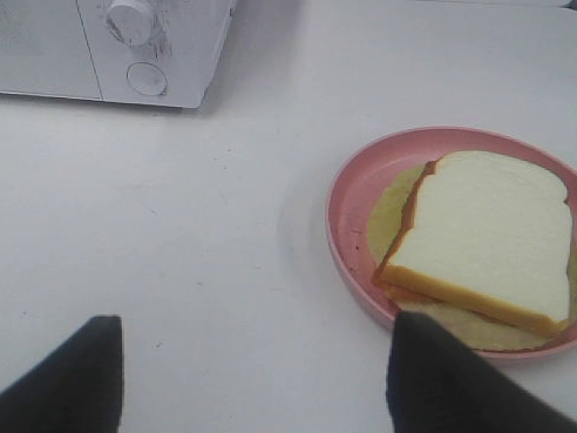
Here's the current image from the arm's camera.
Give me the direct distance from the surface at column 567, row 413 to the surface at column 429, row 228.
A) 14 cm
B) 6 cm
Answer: A)
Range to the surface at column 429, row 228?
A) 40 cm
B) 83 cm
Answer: A)
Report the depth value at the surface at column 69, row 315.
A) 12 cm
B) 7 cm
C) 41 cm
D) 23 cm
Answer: C)
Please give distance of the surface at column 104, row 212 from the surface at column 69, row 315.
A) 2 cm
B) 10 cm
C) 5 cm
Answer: B)
